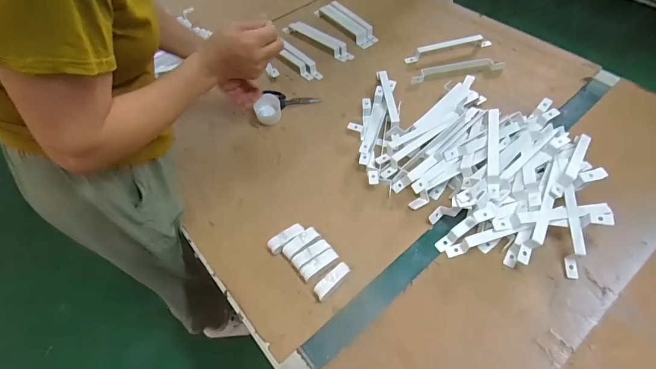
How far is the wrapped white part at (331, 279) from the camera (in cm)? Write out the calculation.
Endpoints: (315, 295), (347, 265)
True size ≈ 8.0 cm
Size in pixels = sqrt((347 - 315)^2 + (295 - 265)^2) = 44 px
Focal length ≈ 350 px
Distance from the camera = focal length * true size / size in pixels = 350 * 8.0 / 44 = 63.6 cm
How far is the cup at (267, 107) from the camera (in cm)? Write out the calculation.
Endpoints: (267, 93), (267, 125)
True size ≈ 8.3 cm
Size in pixels = 125 - 93 = 32 px
Distance from the camera = focal length * true size / size in pixels = 350 * 8.3 / 32 = 90.8 cm
